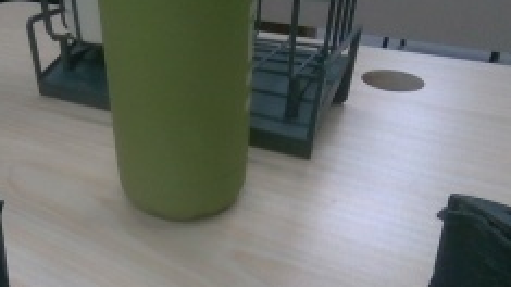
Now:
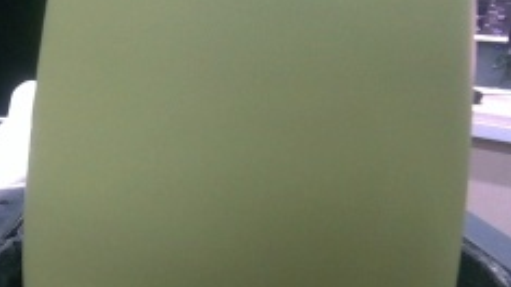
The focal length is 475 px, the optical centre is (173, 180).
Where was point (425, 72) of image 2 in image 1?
out of view
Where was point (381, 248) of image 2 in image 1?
out of view
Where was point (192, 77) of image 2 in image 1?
out of view
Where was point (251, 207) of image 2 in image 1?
out of view
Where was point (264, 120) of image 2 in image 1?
out of view
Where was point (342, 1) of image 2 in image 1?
out of view
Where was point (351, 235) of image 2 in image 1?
out of view
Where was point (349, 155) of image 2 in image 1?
out of view
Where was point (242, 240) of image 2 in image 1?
out of view
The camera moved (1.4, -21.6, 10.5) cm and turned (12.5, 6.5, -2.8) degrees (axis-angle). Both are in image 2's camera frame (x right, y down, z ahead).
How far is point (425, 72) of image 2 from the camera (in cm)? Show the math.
In image 1: out of view, so can't triangulate
Depth ≈ 5.4 cm
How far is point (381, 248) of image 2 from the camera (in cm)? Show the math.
In image 1: out of view, so can't triangulate
Depth ≈ 5.7 cm
